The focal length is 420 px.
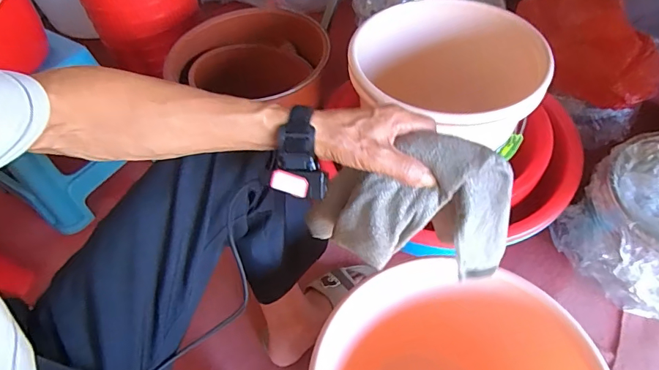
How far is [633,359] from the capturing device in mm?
746

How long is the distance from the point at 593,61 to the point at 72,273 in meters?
1.042

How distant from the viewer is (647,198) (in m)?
0.728

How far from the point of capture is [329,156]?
1.377 feet

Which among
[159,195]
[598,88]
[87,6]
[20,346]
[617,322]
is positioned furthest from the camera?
[87,6]

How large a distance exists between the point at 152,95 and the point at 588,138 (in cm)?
100.7

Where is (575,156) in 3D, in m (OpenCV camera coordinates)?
(0.448, -0.051, 0.770)

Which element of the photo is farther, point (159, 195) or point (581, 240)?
point (581, 240)

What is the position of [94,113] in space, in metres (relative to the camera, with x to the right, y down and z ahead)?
(-0.205, -0.062, 0.368)

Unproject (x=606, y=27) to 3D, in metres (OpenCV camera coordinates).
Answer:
(0.618, -0.352, 0.942)

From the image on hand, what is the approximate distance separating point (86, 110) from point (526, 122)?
709 mm

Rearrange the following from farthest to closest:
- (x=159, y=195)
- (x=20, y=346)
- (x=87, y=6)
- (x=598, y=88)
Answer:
(x=87, y=6), (x=598, y=88), (x=159, y=195), (x=20, y=346)

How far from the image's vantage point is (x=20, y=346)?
32.8 centimetres

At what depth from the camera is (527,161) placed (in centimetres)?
76.9

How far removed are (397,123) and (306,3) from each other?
1.180 m

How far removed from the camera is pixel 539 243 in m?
0.866

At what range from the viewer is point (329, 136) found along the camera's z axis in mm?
406

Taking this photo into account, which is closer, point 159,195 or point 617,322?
point 159,195

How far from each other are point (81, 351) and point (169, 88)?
0.287 m

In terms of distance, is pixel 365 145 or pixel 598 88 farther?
pixel 598 88

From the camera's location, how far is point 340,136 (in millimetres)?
405

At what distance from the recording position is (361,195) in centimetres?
44.5

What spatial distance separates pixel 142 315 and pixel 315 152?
0.266 metres
